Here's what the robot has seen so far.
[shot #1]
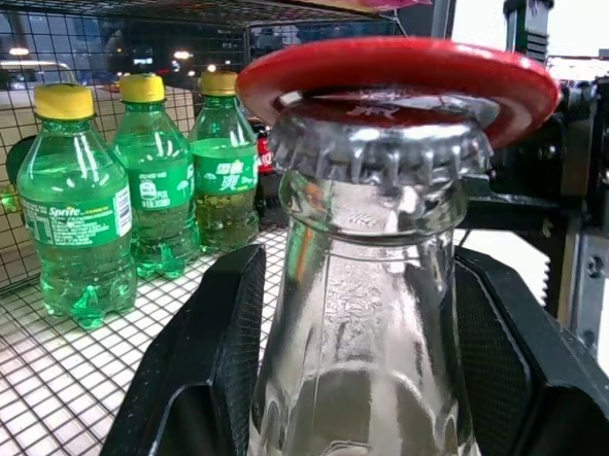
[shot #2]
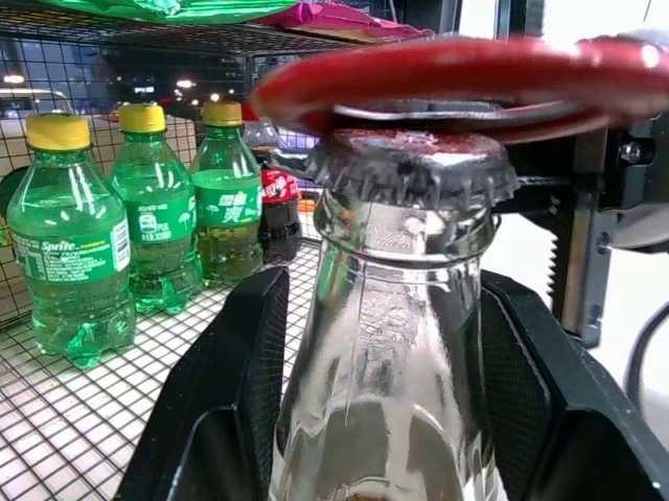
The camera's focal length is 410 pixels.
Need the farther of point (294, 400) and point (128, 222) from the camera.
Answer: Comparing point (128, 222) and point (294, 400), the more distant object is point (128, 222).
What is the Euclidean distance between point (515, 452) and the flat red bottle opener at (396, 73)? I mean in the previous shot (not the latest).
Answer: Going straight from point (515, 452) to the flat red bottle opener at (396, 73) covers 2.5 in.
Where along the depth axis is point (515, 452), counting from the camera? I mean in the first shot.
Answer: In camera coordinates, point (515, 452) has a depth of 2.5 in.
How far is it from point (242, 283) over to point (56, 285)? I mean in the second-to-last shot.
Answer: A straight line from point (242, 283) to point (56, 285) would be 10.2 in long.
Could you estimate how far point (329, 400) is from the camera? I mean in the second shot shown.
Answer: The depth of point (329, 400) is 3.1 in.
